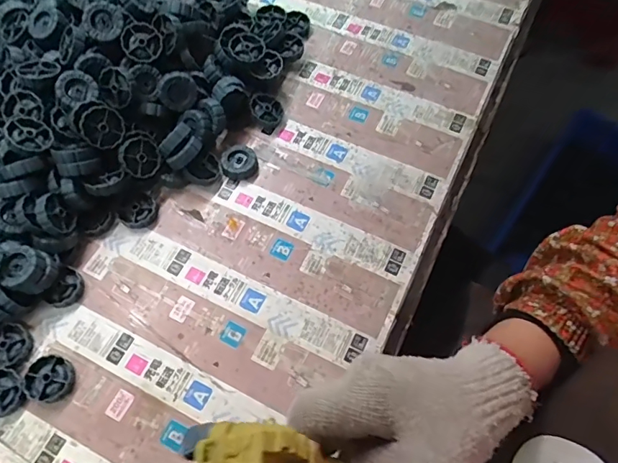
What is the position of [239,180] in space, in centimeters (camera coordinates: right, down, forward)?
(-7.4, -5.5, 50.4)

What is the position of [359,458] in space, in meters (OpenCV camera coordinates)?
(0.032, 0.146, 0.303)

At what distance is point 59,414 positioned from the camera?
1.301 feet

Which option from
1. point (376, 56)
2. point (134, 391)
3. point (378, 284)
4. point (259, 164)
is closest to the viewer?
point (134, 391)

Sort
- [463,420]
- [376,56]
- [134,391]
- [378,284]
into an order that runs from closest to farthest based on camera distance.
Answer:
[463,420], [134,391], [378,284], [376,56]

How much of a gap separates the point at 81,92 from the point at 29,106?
54 mm

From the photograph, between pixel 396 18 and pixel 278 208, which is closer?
pixel 278 208

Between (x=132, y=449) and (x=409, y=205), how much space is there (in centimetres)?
34.1

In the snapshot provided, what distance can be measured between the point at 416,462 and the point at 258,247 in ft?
0.853

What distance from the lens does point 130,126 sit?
0.492m

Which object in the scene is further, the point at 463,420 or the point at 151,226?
the point at 151,226

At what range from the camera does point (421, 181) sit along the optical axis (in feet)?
1.644

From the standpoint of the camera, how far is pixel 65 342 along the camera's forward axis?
1.394ft

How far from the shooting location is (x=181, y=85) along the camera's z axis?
48.2cm

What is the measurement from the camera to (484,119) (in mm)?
552

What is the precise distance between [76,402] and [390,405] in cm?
28.0

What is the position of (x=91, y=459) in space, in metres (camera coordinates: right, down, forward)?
(-0.179, 0.187, 0.382)

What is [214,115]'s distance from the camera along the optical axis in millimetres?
491

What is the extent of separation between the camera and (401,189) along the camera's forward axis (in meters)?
0.499

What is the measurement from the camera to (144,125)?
1.624 feet

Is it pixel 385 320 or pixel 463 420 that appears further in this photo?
pixel 385 320

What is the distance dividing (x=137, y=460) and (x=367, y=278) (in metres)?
0.254

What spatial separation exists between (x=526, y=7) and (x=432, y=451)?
0.578 m
